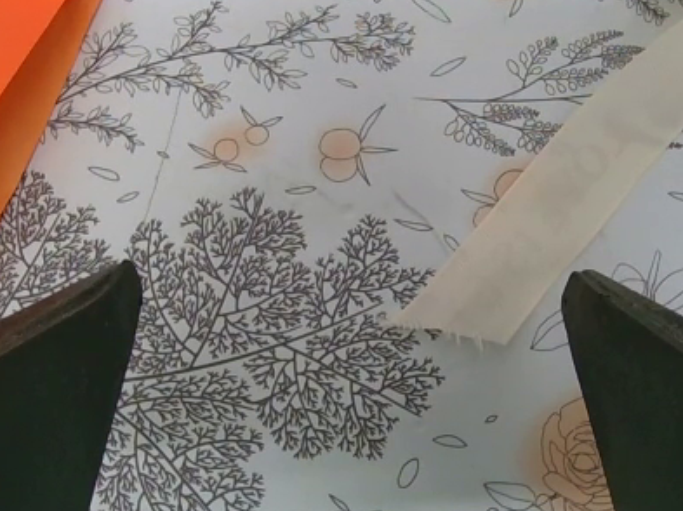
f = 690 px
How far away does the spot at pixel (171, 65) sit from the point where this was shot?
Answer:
7.4 inches.
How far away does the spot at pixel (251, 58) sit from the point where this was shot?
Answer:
7.3 inches.
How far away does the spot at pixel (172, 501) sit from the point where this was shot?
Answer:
6.6 inches.
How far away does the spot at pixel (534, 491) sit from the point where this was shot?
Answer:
6.4 inches.
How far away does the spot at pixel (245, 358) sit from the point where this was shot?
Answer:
6.8 inches.
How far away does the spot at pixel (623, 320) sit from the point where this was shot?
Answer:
4.6 inches.
